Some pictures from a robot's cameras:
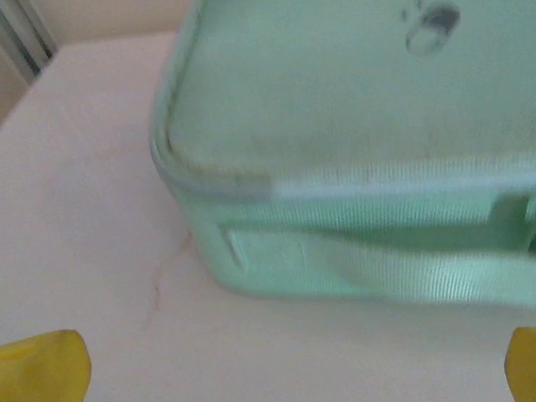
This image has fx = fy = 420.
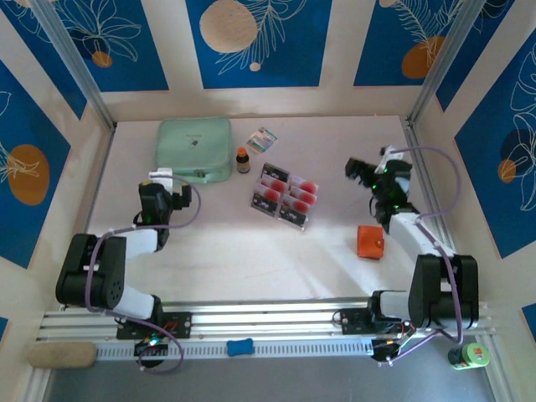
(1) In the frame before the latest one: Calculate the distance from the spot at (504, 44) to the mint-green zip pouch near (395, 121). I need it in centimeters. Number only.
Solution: 6.7
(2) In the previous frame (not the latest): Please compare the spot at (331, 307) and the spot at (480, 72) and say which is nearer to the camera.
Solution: spot at (480, 72)
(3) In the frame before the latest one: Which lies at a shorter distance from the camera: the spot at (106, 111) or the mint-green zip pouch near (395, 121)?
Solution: mint-green zip pouch near (395, 121)
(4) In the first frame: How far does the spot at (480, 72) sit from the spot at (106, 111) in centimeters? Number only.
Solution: 29.1
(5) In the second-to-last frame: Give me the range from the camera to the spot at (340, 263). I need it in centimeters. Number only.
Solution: 17.1
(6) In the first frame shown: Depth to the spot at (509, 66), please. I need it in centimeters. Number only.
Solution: 16.0
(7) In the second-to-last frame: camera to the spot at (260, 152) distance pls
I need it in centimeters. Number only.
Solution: 15.2
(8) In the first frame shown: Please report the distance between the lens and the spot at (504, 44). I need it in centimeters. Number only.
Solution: 16.9
